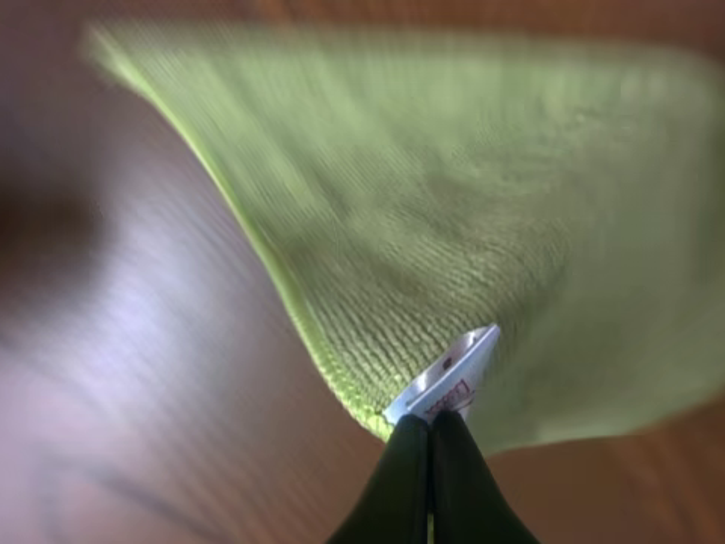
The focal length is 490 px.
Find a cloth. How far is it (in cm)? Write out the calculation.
Pixel: (580, 194)
Edges: (484, 449), (504, 38)
Size in pixels = √((504 − 484)² + (449 − 38)²) = 411 px
Real size ≈ 21.0 cm
Distance = focal length × real size ÷ size in pixels = 490 × 21.0 ÷ 411 = 25.0 cm
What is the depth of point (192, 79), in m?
0.230
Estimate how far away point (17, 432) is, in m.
0.247
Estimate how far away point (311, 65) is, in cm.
23.3
